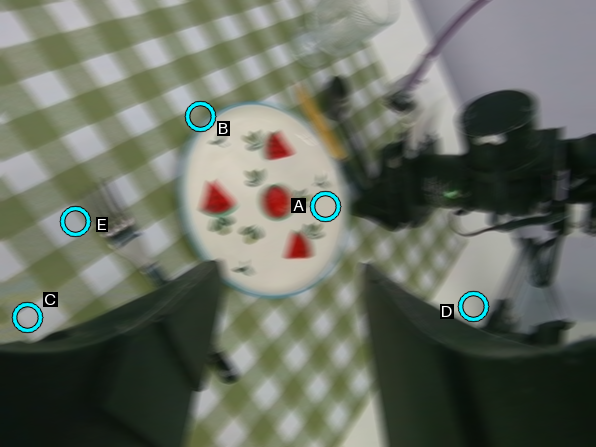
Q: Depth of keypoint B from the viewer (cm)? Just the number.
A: 36.3
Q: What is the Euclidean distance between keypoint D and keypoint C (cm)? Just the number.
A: 63.6
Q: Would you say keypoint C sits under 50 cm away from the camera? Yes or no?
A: Yes
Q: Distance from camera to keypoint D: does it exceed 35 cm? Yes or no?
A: Yes
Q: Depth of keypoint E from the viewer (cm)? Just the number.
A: 28.5
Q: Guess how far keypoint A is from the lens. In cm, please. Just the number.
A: 44.0
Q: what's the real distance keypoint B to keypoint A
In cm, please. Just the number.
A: 17.3
